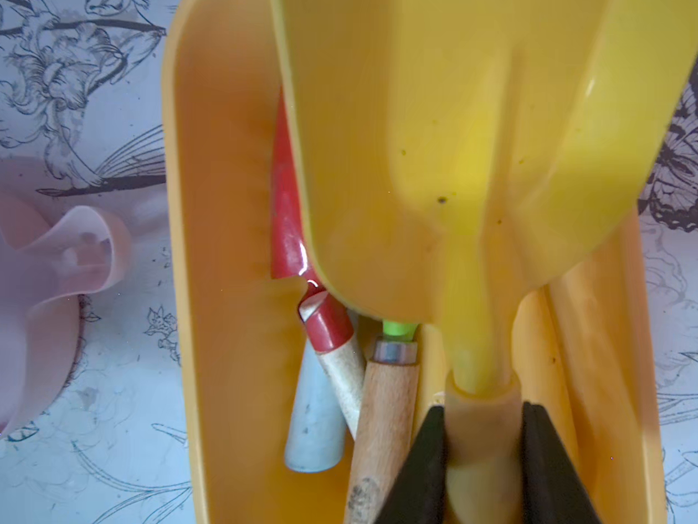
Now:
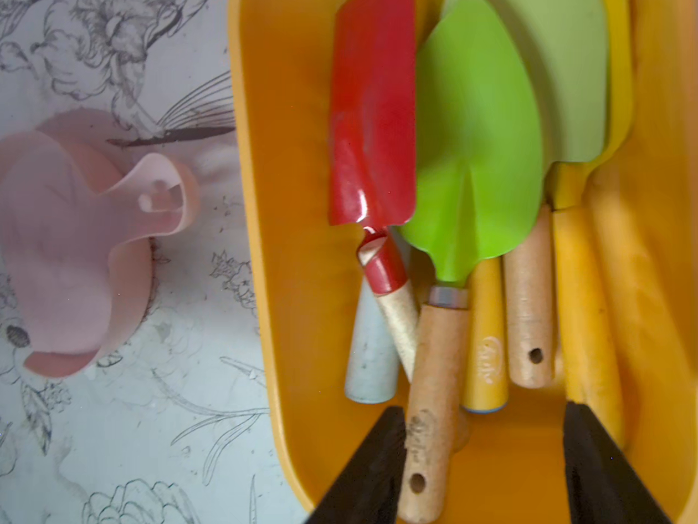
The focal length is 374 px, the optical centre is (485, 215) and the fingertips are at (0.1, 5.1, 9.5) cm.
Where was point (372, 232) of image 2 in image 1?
[315, 285]
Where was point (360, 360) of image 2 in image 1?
[302, 424]
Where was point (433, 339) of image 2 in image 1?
[377, 399]
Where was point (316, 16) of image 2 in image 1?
[262, 68]
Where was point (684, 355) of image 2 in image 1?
[630, 403]
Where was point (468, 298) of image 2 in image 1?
[417, 352]
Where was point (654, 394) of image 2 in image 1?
[608, 446]
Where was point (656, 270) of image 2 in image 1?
[603, 315]
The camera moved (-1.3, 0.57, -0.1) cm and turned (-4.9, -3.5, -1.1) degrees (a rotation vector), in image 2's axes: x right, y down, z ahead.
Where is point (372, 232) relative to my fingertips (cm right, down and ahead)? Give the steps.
Match in image 1: (315, 285)
Lens distortion: small
With the camera's turn undone = (315, 285) rotated by (4.9, 3.5, 1.1) degrees = (343, 248)
Parallax in x = 343 - 372 = -29 px
Pixels from centre = 343 - 485 = -142 px
Depth = (focal length × move right - pixels from centre × move ahead) / parallax = (374 × (-1.3) - (-142) × (-0.1)) / (-29) = (-486.2 - 14.2) / (-29) = -500.4 / (-29) = 17.3 cm
Right of the camera = (x - centre x) × depth / focal length = (372 - 485) × 17.3 / 374 = -5.2 cm
Down from the camera = (y - centre y) × depth / focal length = (232 - 215) × 17.3 / 374 = 0.8 cm
Offset = (right, down, depth) - fingertips = (-5.2, 0.8, 17.3) - (0.1, 5.1, 9.5) = (-5.3, -4.3, 7.8) cm
Is that point where the fingertips would close? no
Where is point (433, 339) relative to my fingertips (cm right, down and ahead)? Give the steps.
Match in image 1: (377, 399)
Lens distortion: small
With the camera's turn undone = (377, 399) rotated by (4.9, 3.5, 1.1) degrees = (402, 357)
Parallax in x = 402 - 433 = -31 px
Pixels from centre = 402 - 485 = -83 px
Depth = (focal length × move right - pixels from centre × move ahead) / parallax = (374 × (-1.3) - (-83) × (-0.1)) / (-31) = (-486.2 - 8.3) / (-31) = -494.5 / (-31) = 16.0 cm
Right of the camera ≈ -2.2 cm
Down from the camera ≈ 4.9 cm
Offset = (right, down, depth) - fingertips = (-2.2, 4.9, 16.0) - (0.1, 5.1, 9.5) = (-2.3, -0.2, 6.5) cm
Is that point where the fingertips would close? no
